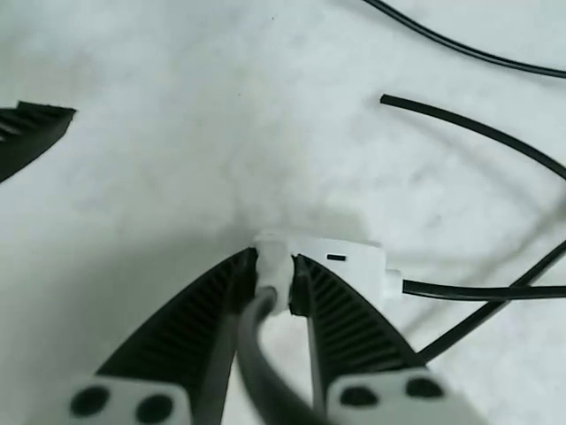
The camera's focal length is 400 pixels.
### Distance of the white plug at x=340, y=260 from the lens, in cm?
About 14.6 centimetres.

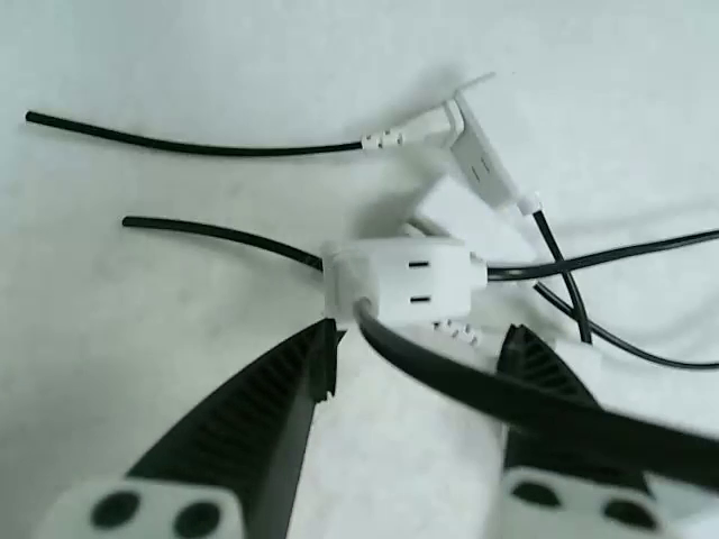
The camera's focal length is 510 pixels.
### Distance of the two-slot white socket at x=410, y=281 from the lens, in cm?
About 17.5 centimetres.

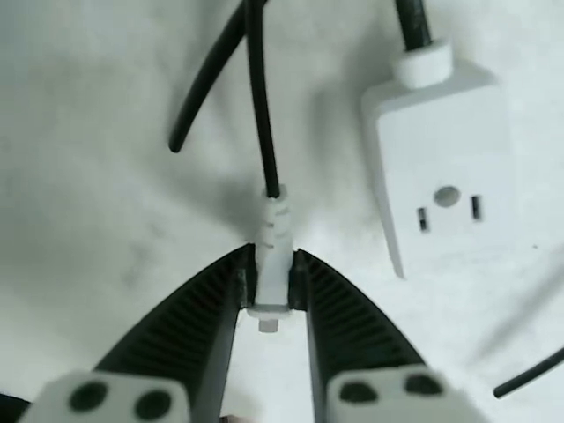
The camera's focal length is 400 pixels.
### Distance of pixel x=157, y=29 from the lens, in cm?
About 9.6 centimetres.

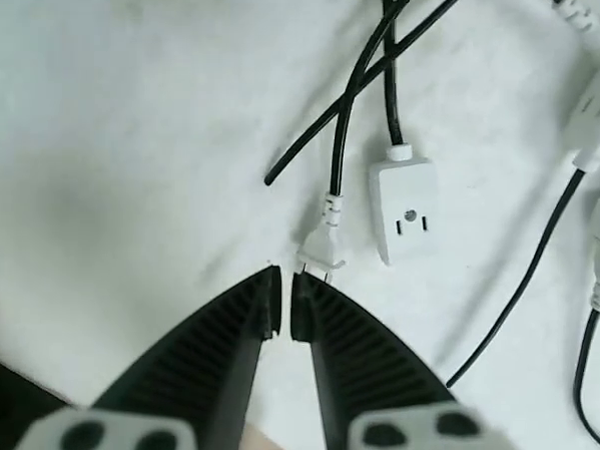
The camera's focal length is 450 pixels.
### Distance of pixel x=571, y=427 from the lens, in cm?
About 27.6 centimetres.

